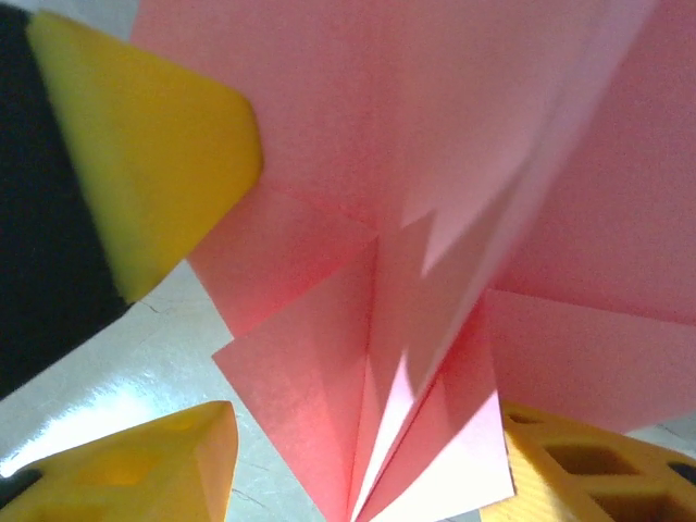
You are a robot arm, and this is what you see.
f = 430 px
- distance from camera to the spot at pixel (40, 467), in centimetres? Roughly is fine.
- 7 centimetres
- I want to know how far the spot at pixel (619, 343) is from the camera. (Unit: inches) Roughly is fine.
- 4 inches
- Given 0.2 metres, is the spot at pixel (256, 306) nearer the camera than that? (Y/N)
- Y
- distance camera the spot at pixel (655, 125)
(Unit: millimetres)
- 80 millimetres
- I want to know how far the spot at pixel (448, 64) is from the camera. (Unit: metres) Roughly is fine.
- 0.08 metres
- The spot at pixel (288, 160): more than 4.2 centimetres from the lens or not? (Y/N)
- Y
